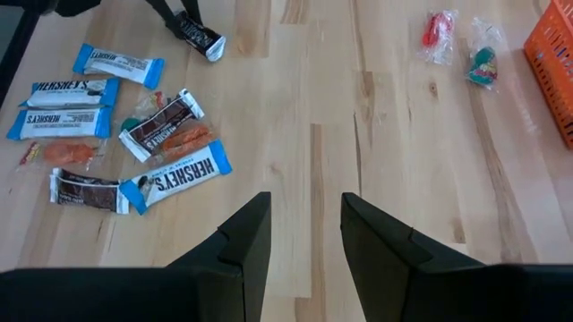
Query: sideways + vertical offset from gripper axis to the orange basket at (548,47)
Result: 9.6 inches to the right, 2.3 inches up
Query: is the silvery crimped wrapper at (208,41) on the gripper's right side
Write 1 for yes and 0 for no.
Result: 0
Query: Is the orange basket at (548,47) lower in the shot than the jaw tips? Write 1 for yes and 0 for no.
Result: 0
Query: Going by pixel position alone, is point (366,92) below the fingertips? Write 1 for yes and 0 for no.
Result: 0
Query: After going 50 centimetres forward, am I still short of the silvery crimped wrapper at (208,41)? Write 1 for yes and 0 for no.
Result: 0
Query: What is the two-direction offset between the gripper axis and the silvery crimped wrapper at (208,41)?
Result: 3.6 inches to the left, 2.5 inches up
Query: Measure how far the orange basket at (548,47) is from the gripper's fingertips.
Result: 12.8 inches
